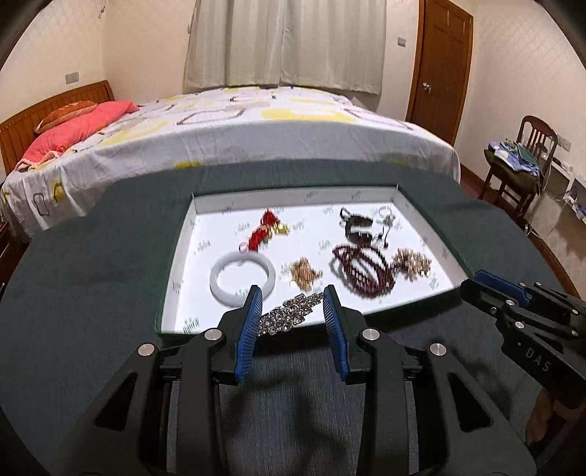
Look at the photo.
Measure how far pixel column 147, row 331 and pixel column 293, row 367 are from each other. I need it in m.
approx 0.145 m
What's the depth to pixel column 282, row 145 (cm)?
About 52.0 cm.
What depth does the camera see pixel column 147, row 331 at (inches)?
The camera is 6.8 in from pixel column 147, row 331.
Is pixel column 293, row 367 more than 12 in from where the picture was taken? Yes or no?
no
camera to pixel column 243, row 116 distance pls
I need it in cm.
I'd estimate 56.2 cm.
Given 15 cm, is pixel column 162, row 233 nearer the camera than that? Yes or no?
no
